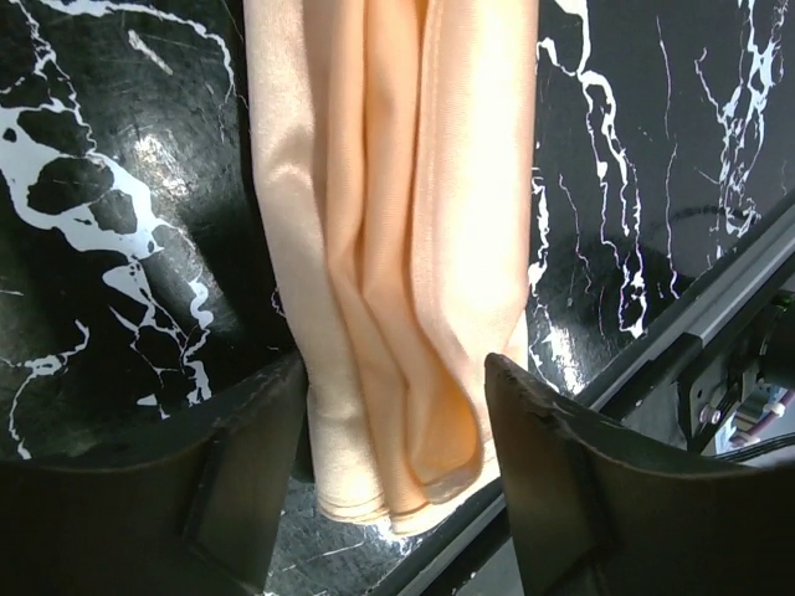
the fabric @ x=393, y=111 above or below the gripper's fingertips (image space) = above
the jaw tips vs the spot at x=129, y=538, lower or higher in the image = higher
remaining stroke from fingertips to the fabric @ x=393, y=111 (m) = 0.039
